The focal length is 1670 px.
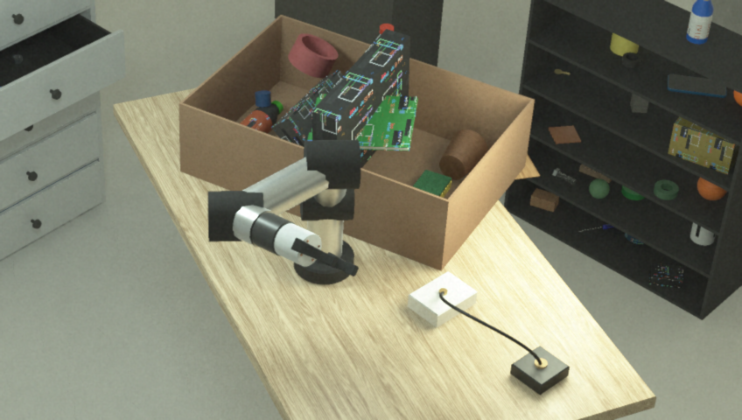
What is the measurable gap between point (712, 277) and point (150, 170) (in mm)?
1740

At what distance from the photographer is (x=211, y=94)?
134.85 inches

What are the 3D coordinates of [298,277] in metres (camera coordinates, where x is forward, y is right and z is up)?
(3.184, -0.138, -0.130)

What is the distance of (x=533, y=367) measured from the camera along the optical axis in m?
2.985

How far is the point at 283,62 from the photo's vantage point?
366.9cm

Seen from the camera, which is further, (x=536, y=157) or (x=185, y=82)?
(x=185, y=82)

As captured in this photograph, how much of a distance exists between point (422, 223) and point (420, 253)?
0.073 m

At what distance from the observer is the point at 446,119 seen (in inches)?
139.09

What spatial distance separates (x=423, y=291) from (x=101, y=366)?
143.4 cm

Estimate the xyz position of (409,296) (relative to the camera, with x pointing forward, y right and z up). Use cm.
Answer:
(311.3, 7.3, -16.1)

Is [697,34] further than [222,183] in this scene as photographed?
Yes

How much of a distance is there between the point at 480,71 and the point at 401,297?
2420 mm

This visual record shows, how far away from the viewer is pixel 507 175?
3406 millimetres

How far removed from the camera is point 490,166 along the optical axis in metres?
3.281

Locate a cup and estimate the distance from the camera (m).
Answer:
[463,154], 3.402 m

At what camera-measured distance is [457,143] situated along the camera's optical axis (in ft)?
11.226

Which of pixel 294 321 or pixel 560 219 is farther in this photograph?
pixel 560 219

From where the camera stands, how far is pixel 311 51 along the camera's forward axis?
3550mm
